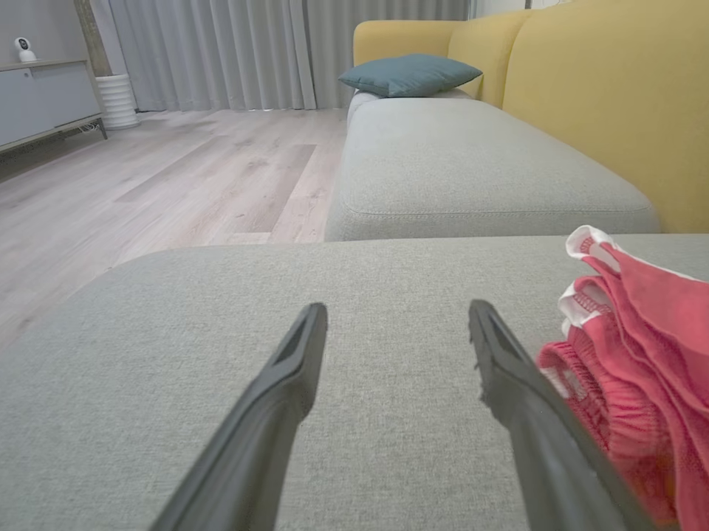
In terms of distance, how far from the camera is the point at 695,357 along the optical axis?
4.68 inches

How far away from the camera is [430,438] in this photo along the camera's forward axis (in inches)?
7.16

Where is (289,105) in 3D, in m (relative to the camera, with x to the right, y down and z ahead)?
(-0.602, -1.507, 3.522)

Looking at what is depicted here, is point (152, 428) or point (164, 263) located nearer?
point (152, 428)

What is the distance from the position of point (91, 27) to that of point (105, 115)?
58.5cm

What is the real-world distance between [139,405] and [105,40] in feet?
12.935

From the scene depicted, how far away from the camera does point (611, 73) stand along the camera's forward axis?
0.725 meters

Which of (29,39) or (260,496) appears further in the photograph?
(29,39)

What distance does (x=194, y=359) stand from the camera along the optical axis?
253mm

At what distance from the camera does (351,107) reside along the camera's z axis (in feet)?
5.418

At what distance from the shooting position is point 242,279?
0.341 m

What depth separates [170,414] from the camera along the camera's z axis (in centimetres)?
21.5

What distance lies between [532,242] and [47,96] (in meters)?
2.799

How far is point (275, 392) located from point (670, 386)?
14.2 centimetres

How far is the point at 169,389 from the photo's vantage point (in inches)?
9.14

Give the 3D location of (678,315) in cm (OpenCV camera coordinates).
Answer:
(15.6, 2.4, 15.4)

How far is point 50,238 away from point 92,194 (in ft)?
1.428

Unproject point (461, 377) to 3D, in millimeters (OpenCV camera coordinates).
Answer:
(66, 69, 212)

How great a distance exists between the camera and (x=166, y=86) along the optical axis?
3521 millimetres

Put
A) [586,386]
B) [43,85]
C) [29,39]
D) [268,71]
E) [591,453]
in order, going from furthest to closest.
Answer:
[268,71] → [29,39] → [43,85] → [586,386] → [591,453]

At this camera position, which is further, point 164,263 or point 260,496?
point 164,263

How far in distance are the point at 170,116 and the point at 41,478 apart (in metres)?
3.786

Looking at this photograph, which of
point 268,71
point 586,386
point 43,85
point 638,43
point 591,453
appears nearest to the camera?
point 591,453
